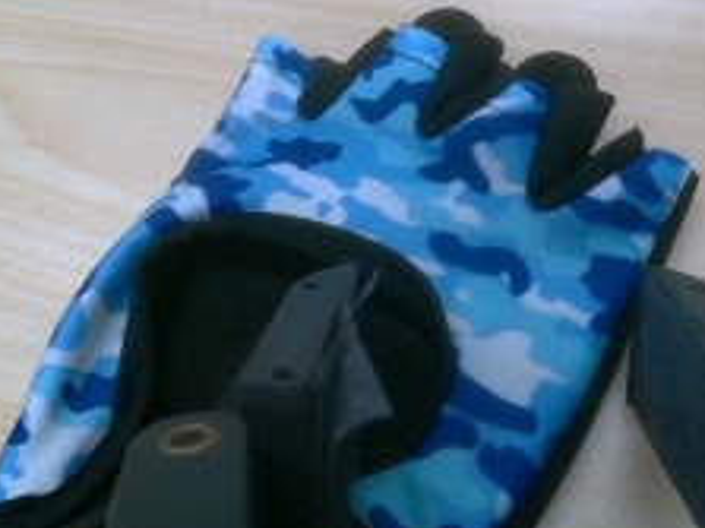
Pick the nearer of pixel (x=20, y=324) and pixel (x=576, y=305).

Pixel (x=576, y=305).

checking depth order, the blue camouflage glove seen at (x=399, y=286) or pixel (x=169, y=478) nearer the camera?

Pixel (x=169, y=478).

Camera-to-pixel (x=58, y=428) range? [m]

Approximately 0.100 m.

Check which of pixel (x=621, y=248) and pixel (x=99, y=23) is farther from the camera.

Pixel (x=99, y=23).

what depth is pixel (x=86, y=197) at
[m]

Approximately 0.151 m.

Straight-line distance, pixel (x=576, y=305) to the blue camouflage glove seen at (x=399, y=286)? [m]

Approximately 0.029 m.

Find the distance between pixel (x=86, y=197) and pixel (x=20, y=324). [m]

Approximately 0.029 m.

